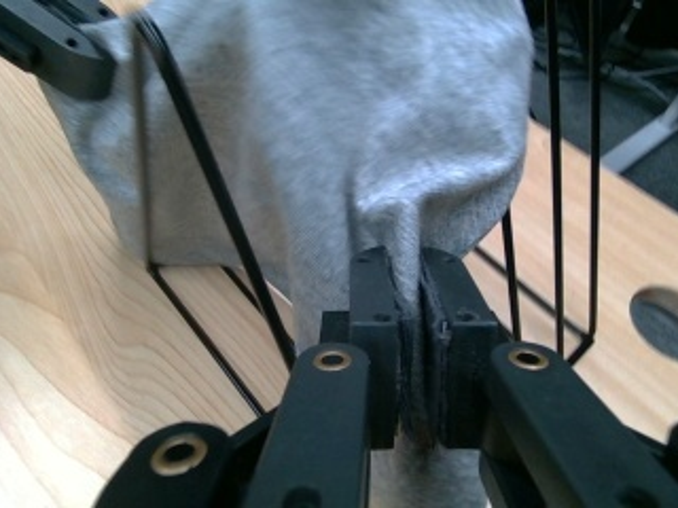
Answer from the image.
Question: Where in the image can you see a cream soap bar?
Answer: Not visible

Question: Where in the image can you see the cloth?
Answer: column 340, row 117

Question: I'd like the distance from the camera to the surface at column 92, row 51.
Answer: About 14.4 centimeters

